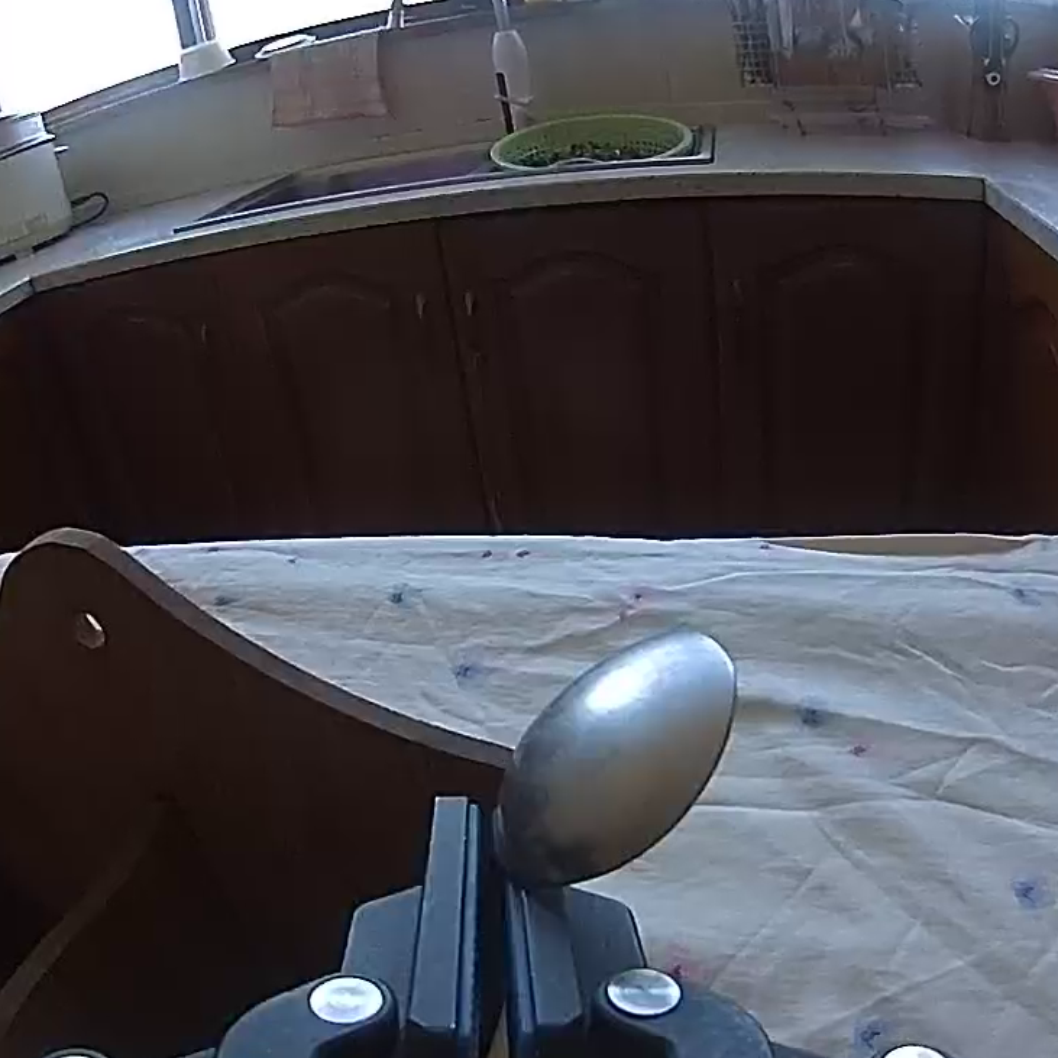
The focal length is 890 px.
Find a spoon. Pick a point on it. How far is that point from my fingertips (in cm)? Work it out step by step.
Where the fingertips would meet: at (483, 840), depth ≈ 12.9 cm
Spoon: at (621, 753), depth ≈ 9.2 cm
Ahead = object depth - fingertip depth = 9.2 - 12.9 = -3.7 cm
Right of the fingertips ≈ 1.4 cm
Down from the fingertips ≈ -2.0 cm
Total distance = √(ahead² + right² + down²) = √((-3.7)² + 1.4² + (-2.0)²) = 4.4 cm
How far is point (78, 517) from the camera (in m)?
1.455
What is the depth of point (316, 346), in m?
1.247
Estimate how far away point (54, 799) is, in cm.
15.1
